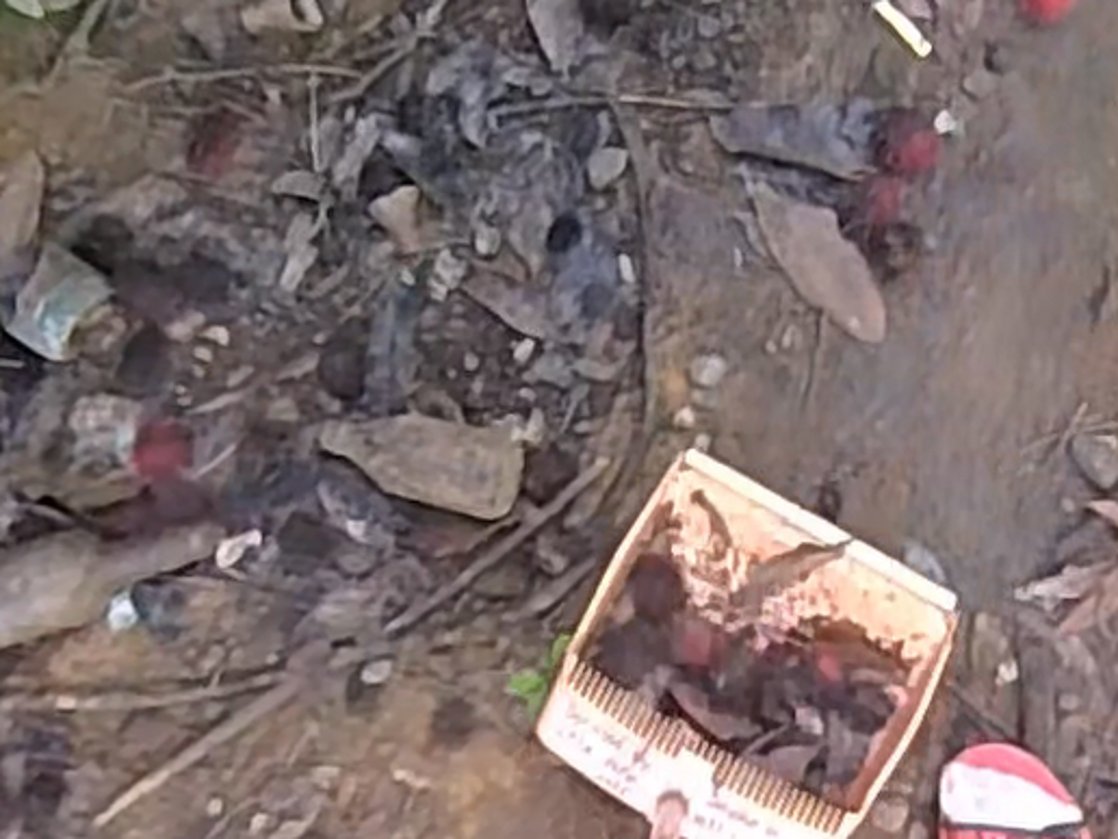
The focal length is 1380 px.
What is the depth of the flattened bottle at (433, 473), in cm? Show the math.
Endpoints: (318, 442), (522, 477)
True size ≈ 17.6 cm
Size in the image = √((522 − 318)² + (477 − 442)²) = 207 px
Distance from the camera = focal length × true size / size in the image = 1380 × 17.6 / 207 = 117.3 cm
